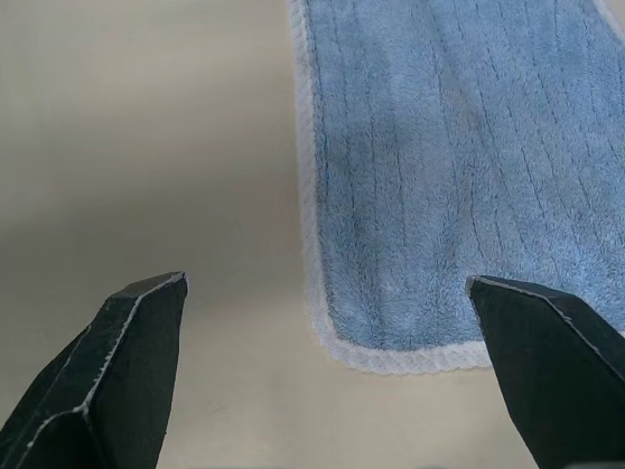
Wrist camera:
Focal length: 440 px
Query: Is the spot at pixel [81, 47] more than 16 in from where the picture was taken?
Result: no
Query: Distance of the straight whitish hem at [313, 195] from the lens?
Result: 7 in
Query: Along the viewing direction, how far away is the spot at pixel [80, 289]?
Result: 6 in
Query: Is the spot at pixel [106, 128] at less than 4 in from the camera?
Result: no
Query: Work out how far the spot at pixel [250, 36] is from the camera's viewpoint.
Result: 8 in
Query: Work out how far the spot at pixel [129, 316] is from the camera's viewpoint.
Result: 3 in
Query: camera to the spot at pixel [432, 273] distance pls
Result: 7 in
